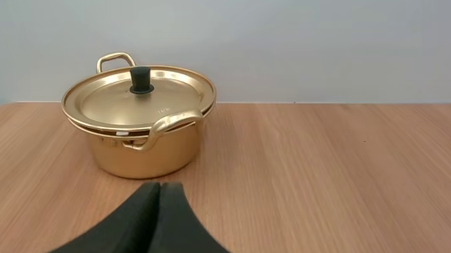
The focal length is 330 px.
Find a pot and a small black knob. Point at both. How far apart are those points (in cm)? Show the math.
Pot: at (140, 116), depth ≈ 31.6 cm
Small black knob: at (140, 74), depth ≈ 35.6 cm
Difference in the image plane ≈ 4.6 cm
Depth difference = 35.6 − 31.6 = 4.0 cm
Distance = √(difference in the image plane² + depth difference²) = √(4.6² + 4.0²) = 6.1 cm
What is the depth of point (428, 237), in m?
0.274
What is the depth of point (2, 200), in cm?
32.8
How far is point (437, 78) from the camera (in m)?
0.472
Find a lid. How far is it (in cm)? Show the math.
Pixel: (121, 99)
Opposite edges: (63, 98), (214, 98)
Apparent span = 214 − 63 = 151 px
Physical span ≈ 16.6 cm
Distance = focal length × physical span / apparent span = 330 × 16.6 / 151 = 36.3 cm
